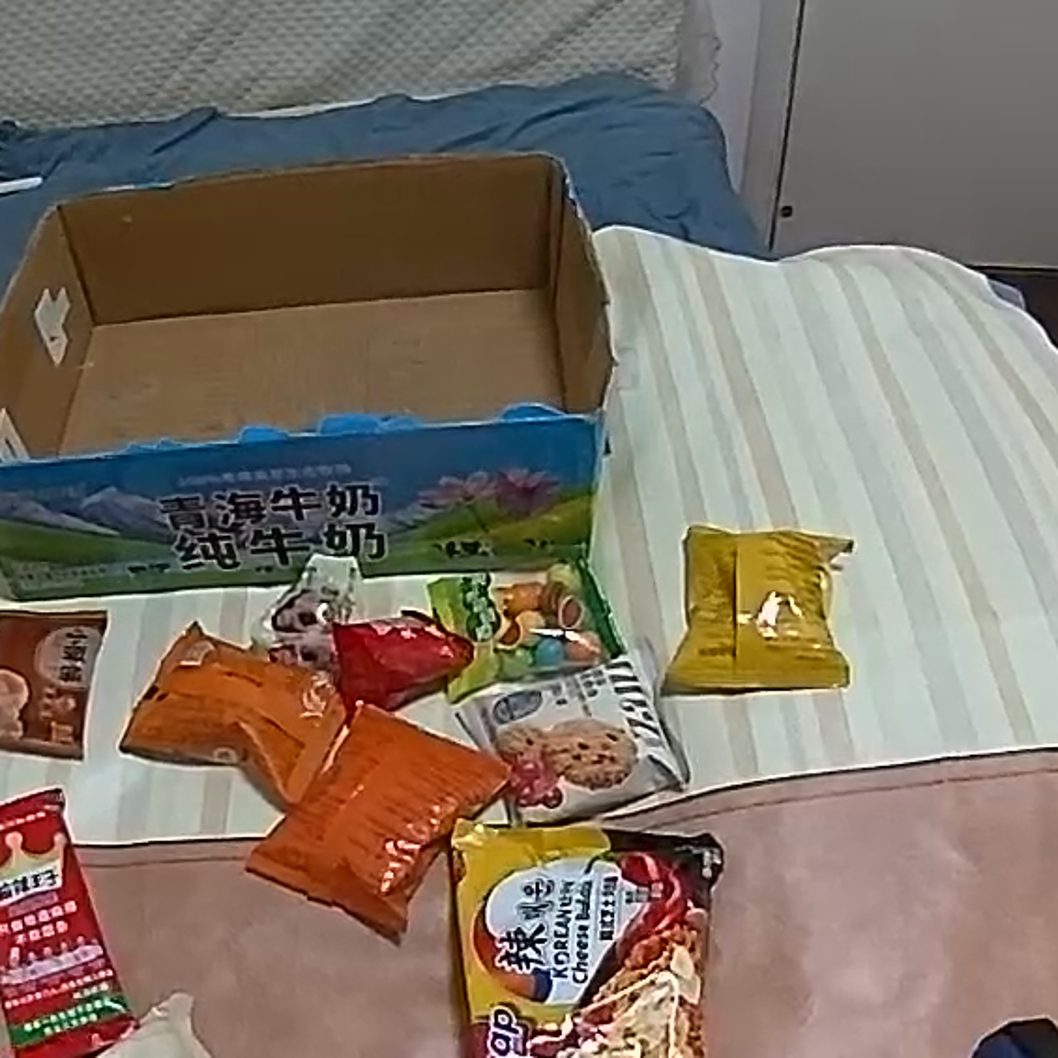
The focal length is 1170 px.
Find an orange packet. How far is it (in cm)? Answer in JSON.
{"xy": [360, 841], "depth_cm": 48.7}
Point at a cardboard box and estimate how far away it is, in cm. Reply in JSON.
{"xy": [225, 375], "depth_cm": 67.5}
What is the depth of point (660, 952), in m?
0.44
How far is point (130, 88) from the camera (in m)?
1.55
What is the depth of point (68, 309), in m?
0.67
